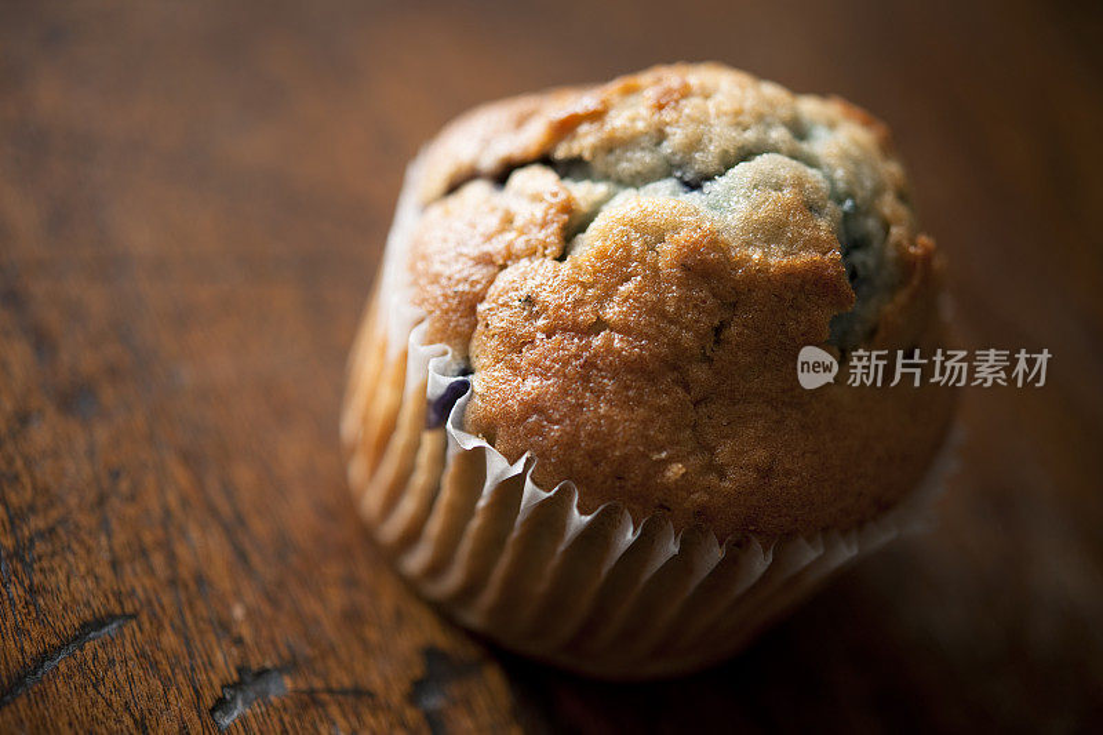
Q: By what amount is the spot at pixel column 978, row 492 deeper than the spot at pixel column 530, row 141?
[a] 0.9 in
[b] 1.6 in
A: b
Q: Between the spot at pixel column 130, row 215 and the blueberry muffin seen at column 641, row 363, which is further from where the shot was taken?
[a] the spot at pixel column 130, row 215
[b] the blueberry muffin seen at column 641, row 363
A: a
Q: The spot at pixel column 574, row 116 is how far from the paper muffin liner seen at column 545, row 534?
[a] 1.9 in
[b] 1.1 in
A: a
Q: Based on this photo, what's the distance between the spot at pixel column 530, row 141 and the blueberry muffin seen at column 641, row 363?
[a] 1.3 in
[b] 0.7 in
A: a
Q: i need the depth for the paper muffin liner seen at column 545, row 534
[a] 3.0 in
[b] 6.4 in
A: b
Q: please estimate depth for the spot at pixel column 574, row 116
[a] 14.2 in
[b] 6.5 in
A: b
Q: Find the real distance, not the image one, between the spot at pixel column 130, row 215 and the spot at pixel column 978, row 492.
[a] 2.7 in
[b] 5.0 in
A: b
